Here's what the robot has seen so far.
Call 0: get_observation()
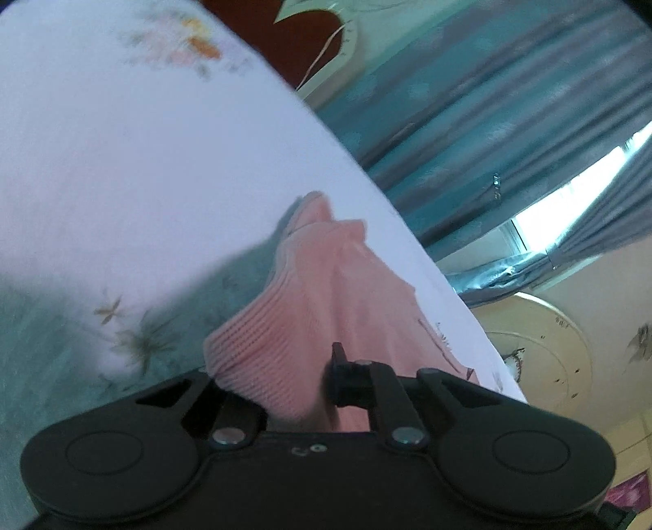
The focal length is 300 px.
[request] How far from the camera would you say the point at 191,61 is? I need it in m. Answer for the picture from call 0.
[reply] 0.243 meters
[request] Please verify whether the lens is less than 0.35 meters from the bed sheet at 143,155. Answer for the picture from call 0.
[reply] Yes
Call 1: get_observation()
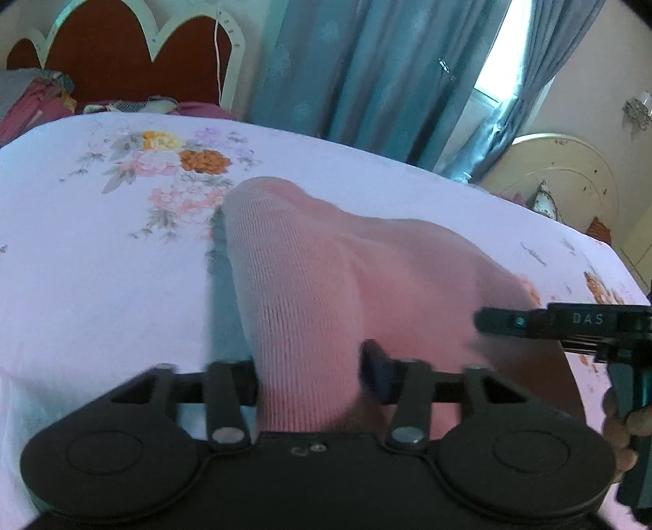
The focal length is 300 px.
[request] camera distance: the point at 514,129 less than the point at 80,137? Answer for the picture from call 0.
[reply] No
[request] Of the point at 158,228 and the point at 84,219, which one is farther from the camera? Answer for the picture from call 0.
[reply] The point at 158,228
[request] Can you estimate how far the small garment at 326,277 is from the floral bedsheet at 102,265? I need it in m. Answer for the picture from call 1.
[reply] 0.151 meters
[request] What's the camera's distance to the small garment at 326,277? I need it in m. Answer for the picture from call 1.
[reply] 0.147 meters
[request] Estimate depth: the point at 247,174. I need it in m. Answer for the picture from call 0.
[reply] 0.225 meters
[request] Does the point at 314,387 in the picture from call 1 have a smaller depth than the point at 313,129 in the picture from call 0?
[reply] Yes
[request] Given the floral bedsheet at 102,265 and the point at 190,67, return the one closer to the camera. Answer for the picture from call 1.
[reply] The floral bedsheet at 102,265
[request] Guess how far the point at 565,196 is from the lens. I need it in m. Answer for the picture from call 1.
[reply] 1.438 meters
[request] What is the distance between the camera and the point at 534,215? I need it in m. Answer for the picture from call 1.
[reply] 0.564 meters
